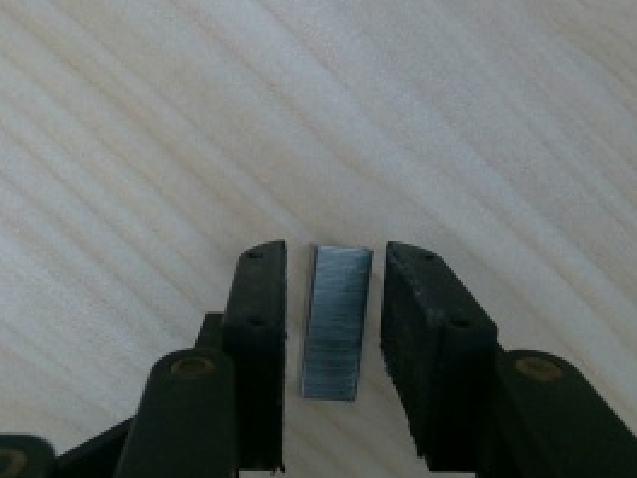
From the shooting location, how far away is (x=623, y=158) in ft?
0.43

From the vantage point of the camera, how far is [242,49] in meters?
0.12

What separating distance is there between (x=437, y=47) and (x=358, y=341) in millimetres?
71

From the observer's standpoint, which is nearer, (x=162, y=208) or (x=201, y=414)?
(x=201, y=414)

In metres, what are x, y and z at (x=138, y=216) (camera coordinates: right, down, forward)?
(-0.042, -0.005, 0.119)

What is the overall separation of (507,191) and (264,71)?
0.211 feet

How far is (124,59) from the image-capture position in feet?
0.38

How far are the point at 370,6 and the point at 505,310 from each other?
79mm

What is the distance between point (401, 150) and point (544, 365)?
0.215 ft

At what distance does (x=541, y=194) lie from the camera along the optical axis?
0.13 meters

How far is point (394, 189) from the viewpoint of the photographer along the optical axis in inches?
4.93

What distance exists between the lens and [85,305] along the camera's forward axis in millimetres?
119

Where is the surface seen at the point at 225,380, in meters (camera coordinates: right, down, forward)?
(-0.012, 0.018, 0.067)

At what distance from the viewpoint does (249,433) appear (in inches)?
3.00

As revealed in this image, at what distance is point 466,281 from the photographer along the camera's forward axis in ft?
0.42

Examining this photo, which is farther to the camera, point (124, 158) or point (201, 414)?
point (124, 158)

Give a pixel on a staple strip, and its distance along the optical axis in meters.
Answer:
(336, 322), 0.098 meters
